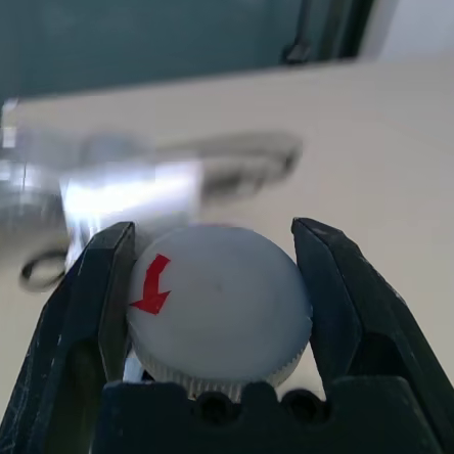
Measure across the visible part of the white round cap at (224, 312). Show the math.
True size ~ 4.7 cm
Edge pixels: (130, 303), (309, 320)
Size in the image = sqrt((309 - 130)**2 + (320 - 303)**2) = 180 px
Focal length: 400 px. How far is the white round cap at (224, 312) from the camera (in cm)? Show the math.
Depth = focal length * true size / size in the image = 400 * 4.7 / 180 = 10.4 cm
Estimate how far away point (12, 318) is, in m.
0.38
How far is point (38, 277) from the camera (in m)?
0.41
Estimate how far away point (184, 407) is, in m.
0.06
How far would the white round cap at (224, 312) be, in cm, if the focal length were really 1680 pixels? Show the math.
Depth = focal length * true size / size in the image = 1680 * 4.7 / 180 = 43.9 cm
